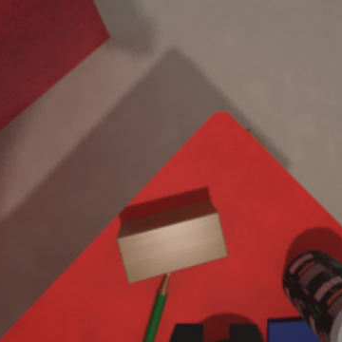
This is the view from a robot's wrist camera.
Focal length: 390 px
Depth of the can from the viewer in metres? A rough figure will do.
0.31 m.
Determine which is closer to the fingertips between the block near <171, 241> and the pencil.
It would be the block.
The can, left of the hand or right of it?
From what I can see, right.
